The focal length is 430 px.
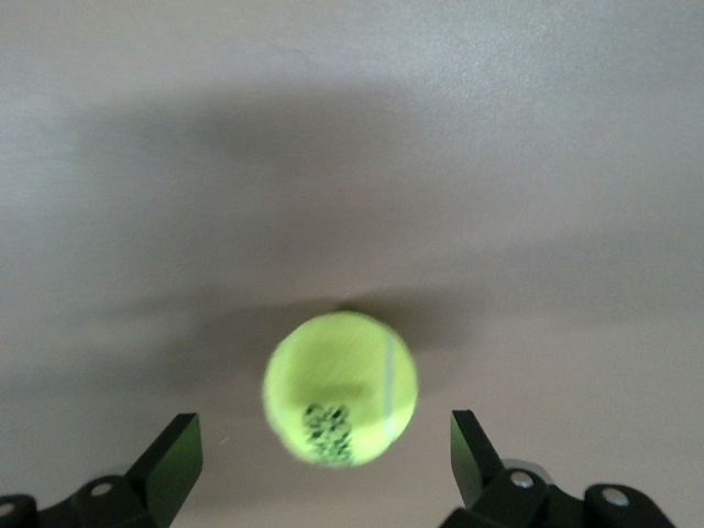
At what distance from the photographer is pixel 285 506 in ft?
0.872

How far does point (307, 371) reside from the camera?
0.578 feet

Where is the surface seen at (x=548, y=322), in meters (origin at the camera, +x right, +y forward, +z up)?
(0.099, 0.217, -0.029)

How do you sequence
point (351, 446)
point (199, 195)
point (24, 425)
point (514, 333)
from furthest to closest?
point (24, 425)
point (514, 333)
point (199, 195)
point (351, 446)

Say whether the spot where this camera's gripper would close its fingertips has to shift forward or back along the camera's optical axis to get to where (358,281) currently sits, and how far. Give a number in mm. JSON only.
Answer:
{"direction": "forward", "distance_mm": 47}

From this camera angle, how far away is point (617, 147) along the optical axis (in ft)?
0.606

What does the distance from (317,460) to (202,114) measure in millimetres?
157

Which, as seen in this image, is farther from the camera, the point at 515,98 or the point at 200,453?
the point at 515,98

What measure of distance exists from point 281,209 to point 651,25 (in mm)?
170

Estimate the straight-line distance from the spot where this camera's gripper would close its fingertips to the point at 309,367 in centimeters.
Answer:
2.3

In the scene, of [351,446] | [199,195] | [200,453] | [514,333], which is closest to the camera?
[200,453]

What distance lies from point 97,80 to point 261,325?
132 mm

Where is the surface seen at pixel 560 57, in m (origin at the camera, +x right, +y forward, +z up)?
(0.084, 0.173, 0.085)

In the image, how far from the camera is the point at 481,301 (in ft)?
0.700

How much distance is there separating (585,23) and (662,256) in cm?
11.3

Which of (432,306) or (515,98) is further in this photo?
(432,306)

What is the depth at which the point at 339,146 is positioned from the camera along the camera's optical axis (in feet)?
0.615

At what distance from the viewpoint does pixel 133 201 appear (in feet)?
0.650

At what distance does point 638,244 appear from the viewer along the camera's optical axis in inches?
7.90

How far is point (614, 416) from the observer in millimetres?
237

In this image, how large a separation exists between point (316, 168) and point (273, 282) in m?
0.060

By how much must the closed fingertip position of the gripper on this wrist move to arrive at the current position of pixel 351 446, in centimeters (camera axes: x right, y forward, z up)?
(1.0, 1.0, -1.4)

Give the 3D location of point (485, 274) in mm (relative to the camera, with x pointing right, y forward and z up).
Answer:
(64, 208, -4)

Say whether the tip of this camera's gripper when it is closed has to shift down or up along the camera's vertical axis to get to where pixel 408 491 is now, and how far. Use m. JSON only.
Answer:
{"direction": "down", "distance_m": 0.079}

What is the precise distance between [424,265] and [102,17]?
17.3 cm

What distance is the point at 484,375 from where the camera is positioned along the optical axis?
229 mm

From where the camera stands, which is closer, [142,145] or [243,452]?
[142,145]
